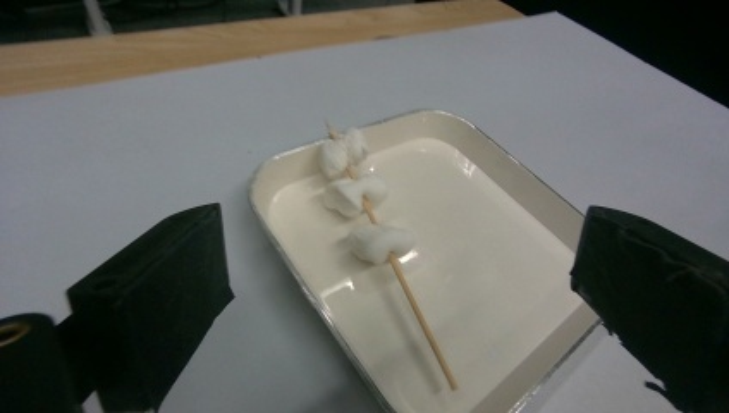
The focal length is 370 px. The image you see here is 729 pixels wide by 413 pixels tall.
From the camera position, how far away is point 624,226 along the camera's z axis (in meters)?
0.072

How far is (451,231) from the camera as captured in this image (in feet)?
0.666

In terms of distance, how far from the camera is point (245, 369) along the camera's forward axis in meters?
0.143

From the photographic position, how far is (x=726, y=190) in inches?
10.91

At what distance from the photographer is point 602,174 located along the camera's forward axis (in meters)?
0.264

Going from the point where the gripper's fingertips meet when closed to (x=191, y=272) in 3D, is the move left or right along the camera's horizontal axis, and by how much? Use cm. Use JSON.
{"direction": "left", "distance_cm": 4.6}

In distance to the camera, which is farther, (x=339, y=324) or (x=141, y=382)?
(x=339, y=324)

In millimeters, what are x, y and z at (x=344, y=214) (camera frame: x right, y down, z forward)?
(-10, 4, 193)

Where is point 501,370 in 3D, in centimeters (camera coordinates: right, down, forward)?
(5.8, 7.0, 15.8)

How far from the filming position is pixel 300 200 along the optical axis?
0.651 feet

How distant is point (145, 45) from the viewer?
30.4cm

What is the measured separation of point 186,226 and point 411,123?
7.24 inches

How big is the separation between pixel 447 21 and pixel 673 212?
30.7cm

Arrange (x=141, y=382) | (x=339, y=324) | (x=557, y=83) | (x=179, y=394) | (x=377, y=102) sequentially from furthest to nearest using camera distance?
(x=557, y=83) > (x=377, y=102) > (x=339, y=324) > (x=179, y=394) > (x=141, y=382)

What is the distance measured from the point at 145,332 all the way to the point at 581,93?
1.258 feet

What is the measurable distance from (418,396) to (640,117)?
32.6cm

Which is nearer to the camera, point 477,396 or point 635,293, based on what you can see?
point 635,293

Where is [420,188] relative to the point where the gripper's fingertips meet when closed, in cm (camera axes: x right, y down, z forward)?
(2.3, -1.8, 10.7)

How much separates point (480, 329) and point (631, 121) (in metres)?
0.270

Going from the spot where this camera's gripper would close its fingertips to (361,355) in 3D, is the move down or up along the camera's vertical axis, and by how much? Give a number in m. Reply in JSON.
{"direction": "down", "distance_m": 0.053}

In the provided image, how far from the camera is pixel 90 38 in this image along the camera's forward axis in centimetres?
29.7

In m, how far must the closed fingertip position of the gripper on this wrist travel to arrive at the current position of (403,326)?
0.067

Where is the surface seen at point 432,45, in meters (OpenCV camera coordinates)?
(0.063, -0.151, 0.347)

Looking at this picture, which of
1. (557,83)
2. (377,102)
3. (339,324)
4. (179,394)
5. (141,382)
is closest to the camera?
(141,382)

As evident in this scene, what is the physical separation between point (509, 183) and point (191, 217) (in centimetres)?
19.1

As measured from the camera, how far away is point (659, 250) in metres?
0.064

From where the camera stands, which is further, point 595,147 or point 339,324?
point 595,147
